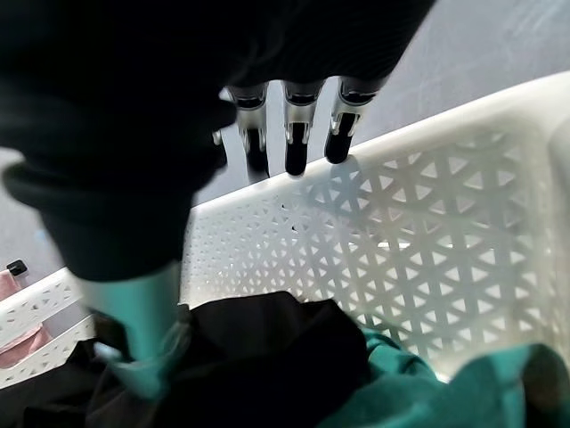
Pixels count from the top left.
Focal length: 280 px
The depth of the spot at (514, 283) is 119 mm.
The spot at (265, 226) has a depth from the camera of 233 mm.
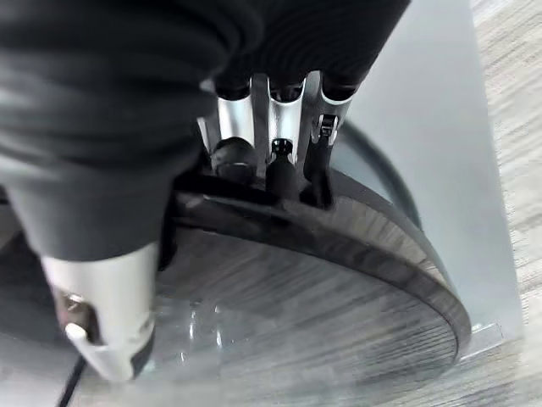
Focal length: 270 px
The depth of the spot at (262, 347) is 226 mm.
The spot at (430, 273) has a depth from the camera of 134 mm.
